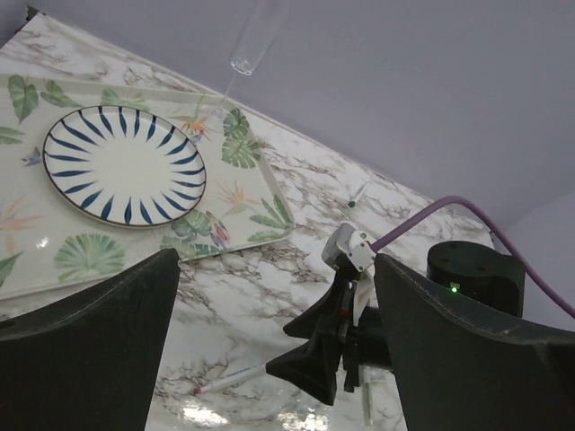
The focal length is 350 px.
Range to the spot at (488, 311) in centimeters? Just the number. 8.6
how far the spot at (485, 282) from the spot at (381, 14)
Measure in centimeters. Just the number. 49.4
The spot at (103, 371) further away than the spot at (485, 282)? no
